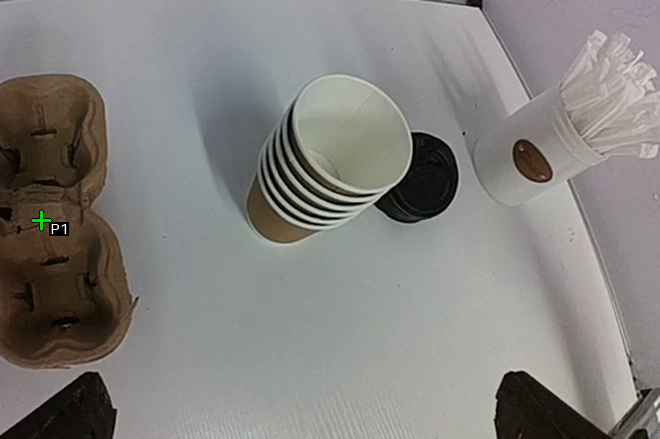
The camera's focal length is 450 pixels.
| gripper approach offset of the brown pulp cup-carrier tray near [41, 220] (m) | 0.164 |
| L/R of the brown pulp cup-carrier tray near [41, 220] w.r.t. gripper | left |
